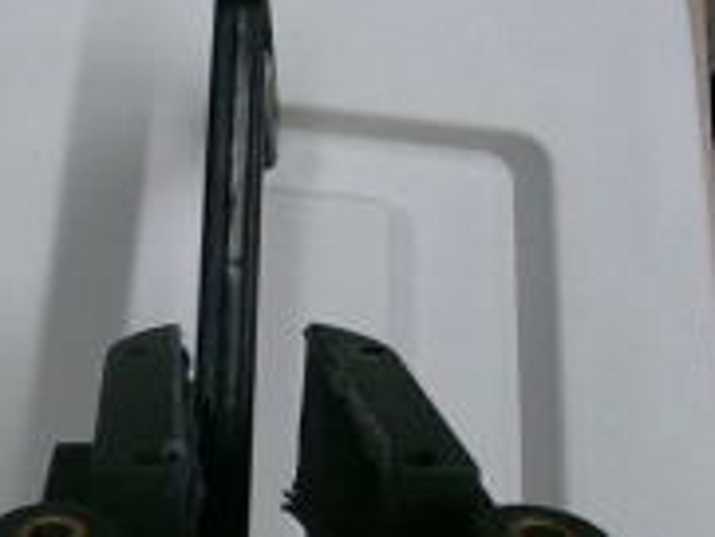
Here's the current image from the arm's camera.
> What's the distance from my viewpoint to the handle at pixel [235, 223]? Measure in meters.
Approximately 0.095 m.
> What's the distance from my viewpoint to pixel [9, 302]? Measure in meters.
Approximately 0.118 m.
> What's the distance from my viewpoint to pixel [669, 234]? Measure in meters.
Approximately 0.178 m.
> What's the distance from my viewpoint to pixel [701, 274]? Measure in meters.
Approximately 0.178 m.
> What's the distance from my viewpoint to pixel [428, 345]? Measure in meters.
Approximately 0.150 m.
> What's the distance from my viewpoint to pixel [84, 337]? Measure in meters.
Approximately 0.121 m.
